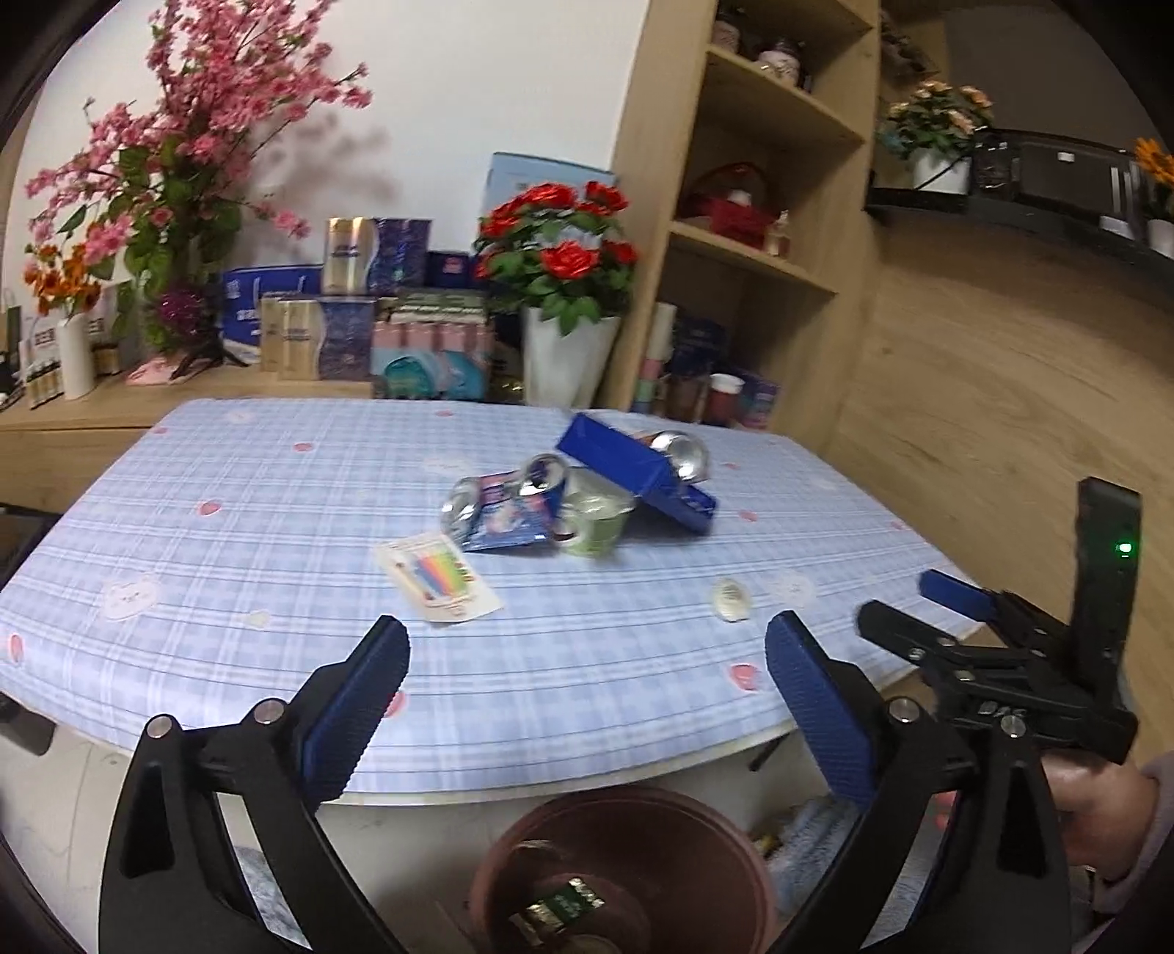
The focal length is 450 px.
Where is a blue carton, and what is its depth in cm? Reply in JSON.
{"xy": [637, 468], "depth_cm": 37.6}
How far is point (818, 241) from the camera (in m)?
0.80
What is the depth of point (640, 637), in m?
0.33
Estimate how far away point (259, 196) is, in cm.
68.4
